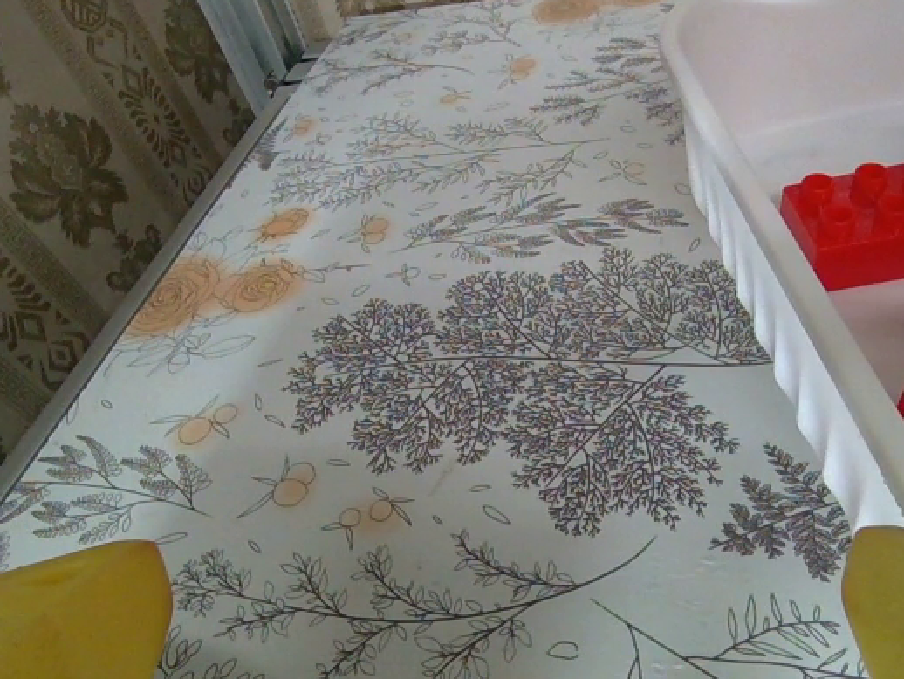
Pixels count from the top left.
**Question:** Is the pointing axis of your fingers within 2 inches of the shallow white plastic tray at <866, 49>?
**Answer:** nope

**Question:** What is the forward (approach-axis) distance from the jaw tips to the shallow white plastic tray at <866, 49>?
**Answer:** 190 millimetres or so.

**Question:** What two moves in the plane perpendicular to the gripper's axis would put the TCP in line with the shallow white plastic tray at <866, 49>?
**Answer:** It's 132 millimetres right and 54 millimetres up in the gripper's frame.

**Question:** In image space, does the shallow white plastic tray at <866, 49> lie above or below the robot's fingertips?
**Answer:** In the photo, the shallow white plastic tray at <866, 49> is above the robot's fingertips.

